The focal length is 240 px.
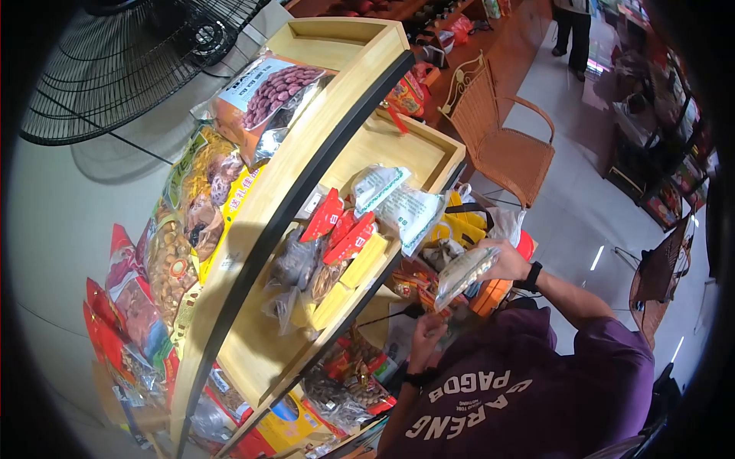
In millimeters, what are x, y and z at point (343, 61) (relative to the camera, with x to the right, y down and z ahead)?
(-41, -289, 341)

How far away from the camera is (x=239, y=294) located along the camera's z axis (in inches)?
13.63

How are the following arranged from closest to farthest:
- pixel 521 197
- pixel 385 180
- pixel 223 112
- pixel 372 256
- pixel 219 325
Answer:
pixel 223 112 → pixel 219 325 → pixel 385 180 → pixel 372 256 → pixel 521 197

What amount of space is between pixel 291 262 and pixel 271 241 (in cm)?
28.5

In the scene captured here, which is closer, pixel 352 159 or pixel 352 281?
pixel 352 281

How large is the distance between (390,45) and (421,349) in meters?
0.644

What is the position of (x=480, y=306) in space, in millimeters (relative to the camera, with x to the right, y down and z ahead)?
(394, 281, 712)

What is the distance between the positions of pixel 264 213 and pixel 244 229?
1.46 inches

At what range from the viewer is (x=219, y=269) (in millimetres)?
298

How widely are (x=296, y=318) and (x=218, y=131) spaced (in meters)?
0.498

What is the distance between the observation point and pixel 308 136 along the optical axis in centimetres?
29.1

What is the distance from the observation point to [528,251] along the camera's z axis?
2.094ft

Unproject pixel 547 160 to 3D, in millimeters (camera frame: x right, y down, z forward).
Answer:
(1033, -371, 1009)

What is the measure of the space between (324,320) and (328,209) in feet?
0.958

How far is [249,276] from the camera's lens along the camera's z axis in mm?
341

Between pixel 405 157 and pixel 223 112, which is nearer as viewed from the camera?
pixel 223 112

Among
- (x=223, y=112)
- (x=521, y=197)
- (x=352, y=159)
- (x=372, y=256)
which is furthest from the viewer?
(x=521, y=197)

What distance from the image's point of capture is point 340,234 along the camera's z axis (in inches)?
20.06

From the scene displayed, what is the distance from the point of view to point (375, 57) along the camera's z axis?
27.6 centimetres

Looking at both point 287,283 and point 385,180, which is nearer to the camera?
point 385,180

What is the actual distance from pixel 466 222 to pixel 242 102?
26.07 inches

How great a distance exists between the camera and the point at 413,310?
3.045 feet

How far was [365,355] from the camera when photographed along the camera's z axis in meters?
0.920
